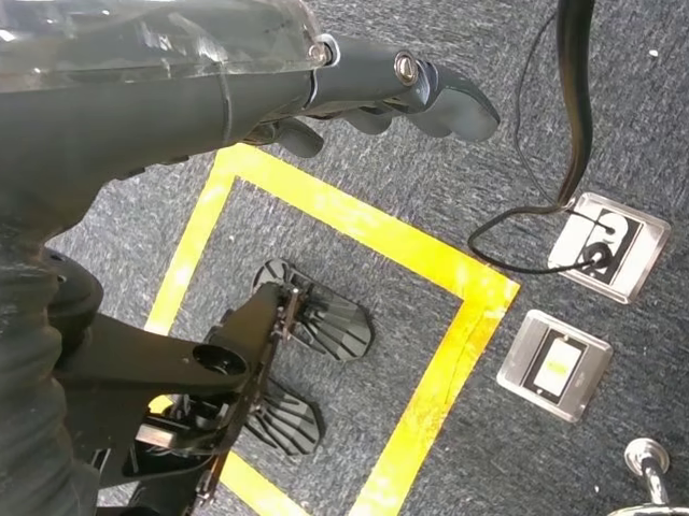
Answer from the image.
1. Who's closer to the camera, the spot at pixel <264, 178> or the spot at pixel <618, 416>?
The spot at pixel <264, 178> and the spot at pixel <618, 416> differ in depth, and the closer of them is the spot at pixel <618, 416>.
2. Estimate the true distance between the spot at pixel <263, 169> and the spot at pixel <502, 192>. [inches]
From the spot at pixel <263, 169> to the spot at pixel <502, 192> it is 16.7 inches.
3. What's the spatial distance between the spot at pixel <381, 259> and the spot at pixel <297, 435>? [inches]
The estimated distance from the spot at pixel <297, 435> to the spot at pixel <381, 259> is 12.6 inches.
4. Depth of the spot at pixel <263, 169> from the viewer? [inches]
As far as I can tell, the spot at pixel <263, 169> is 33.2 inches from the camera.
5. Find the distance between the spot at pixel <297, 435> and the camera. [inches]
Along the camera's viewing axis, the spot at pixel <297, 435> is 30.2 inches out.
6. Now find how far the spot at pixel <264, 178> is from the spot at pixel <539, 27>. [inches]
In the real scene, the spot at pixel <539, 27> and the spot at pixel <264, 178> are separated by 19.8 inches, point to point.
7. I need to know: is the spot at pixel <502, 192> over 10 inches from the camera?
yes
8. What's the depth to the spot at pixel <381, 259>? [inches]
The spot at pixel <381, 259> appears at a camera distance of 28.7 inches.
